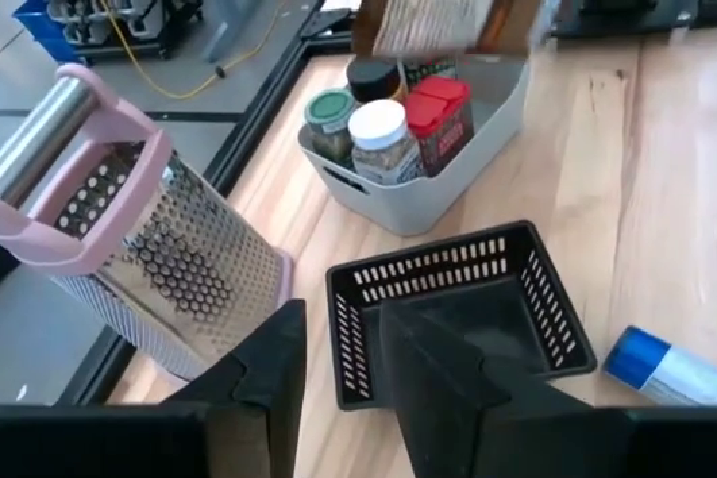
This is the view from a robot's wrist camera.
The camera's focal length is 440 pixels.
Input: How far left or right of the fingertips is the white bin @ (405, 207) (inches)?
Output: Compared with the fingertips, the white bin @ (405, 207) sits off to the side by 2.8 in to the right.
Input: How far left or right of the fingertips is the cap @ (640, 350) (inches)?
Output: Compared with the fingertips, the cap @ (640, 350) sits off to the side by 7.5 in to the right.
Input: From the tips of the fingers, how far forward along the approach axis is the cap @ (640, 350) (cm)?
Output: Looking down the gripper's axis, the fingertips are behind the cap @ (640, 350) by 12.8 cm.
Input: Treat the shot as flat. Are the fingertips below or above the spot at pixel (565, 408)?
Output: The fingertips appear above the spot at pixel (565, 408) in the shot.
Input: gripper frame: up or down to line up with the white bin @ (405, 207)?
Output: To aim directly at the white bin @ (405, 207), the end effector must shift, in its own frame, down.
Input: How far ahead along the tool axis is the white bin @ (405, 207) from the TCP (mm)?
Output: The forward offset of the white bin @ (405, 207) from the gripper's fingertips along the gripper's pointing direction is 259 mm.
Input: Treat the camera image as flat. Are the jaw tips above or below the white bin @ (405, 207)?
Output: In the camera image, the jaw tips are below the white bin @ (405, 207).
